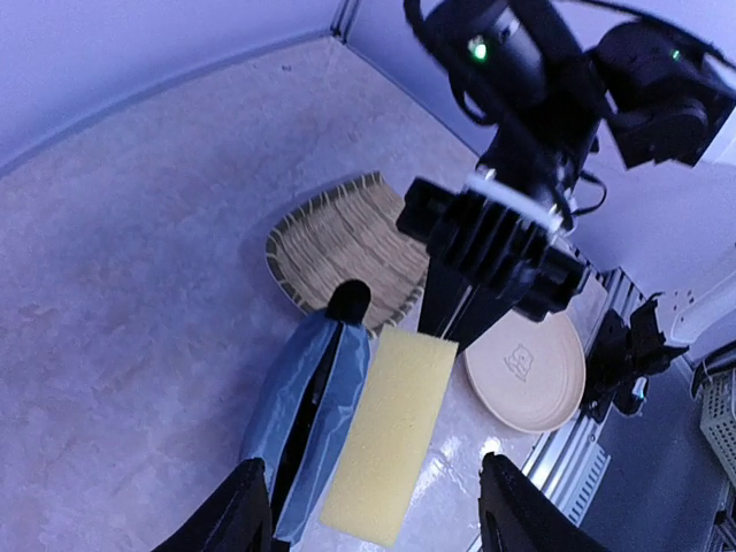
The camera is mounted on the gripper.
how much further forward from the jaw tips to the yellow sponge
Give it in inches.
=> 1.6 in.
